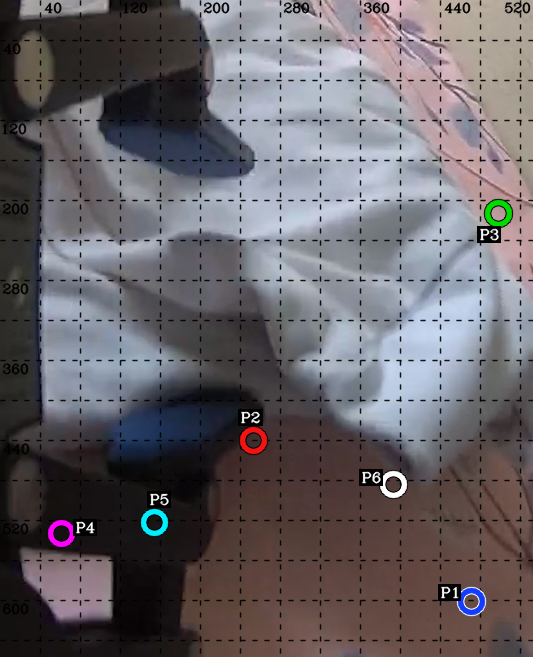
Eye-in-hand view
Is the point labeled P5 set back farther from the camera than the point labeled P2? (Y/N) N
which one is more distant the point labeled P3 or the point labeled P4 The point labeled P3
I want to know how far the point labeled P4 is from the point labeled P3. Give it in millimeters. 356 mm
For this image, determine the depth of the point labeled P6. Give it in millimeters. 187 mm
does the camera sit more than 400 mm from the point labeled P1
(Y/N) N
